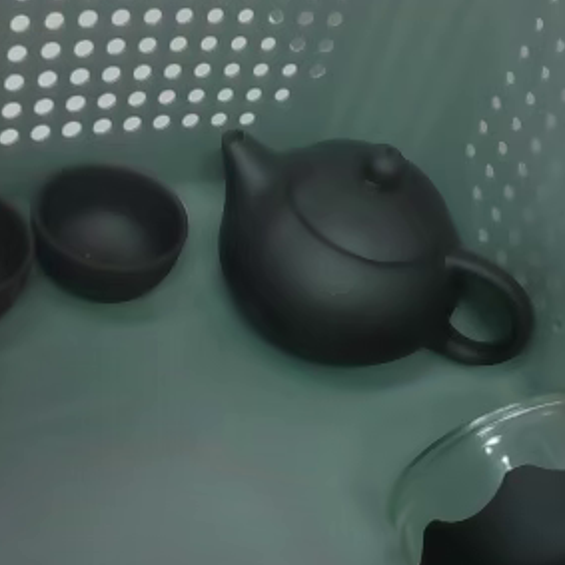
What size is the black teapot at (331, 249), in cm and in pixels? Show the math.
Actual size ≈ 8.4 cm
Edges: (220, 245), (475, 256)
Size in the image = sqrt((475 - 220)^2 + (256 - 245)^2) = 255 px
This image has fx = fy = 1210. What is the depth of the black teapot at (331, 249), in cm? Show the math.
Distance from the camera = focal length * actual size / size in the image = 1210 * 8.4 / 255 = 39.9 cm
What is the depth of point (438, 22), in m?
0.393
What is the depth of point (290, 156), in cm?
39.4
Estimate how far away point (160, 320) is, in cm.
38.6
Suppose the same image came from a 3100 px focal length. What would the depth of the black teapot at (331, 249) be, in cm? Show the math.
Distance from the camera = focal length * actual size / size in the image = 3100 * 8.4 / 255 = 102.1 cm
